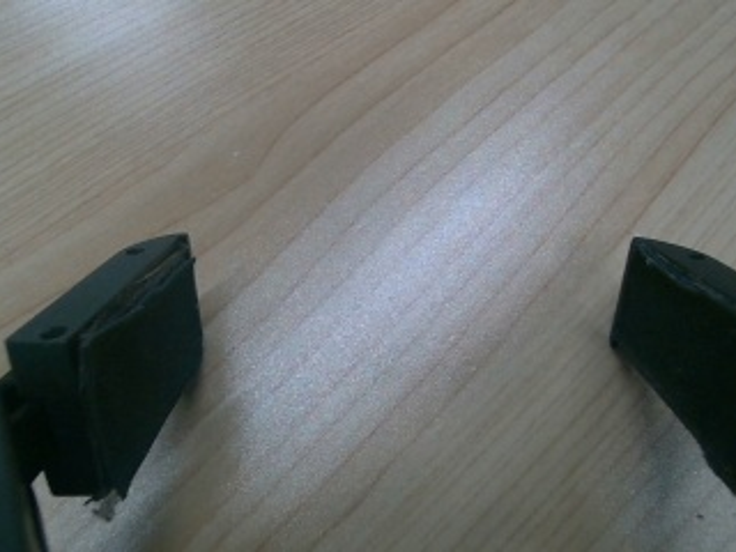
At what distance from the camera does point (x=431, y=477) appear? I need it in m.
0.091
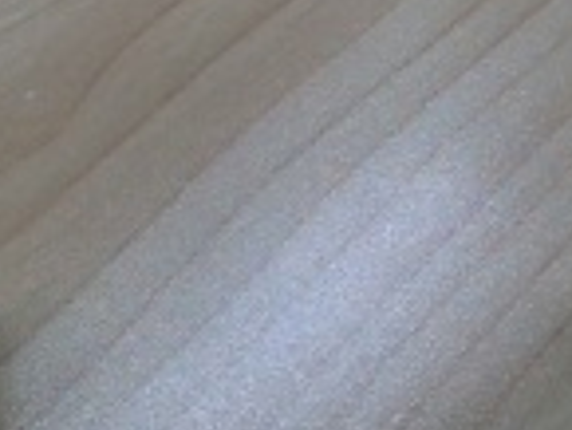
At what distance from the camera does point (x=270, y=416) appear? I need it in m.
0.100
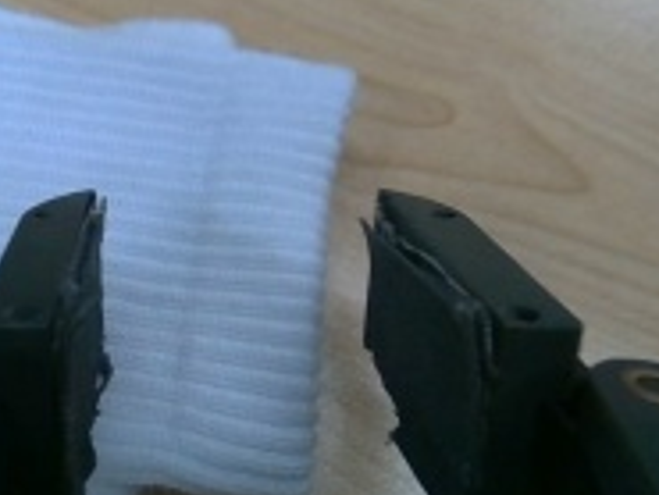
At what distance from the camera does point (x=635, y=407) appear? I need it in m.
0.071
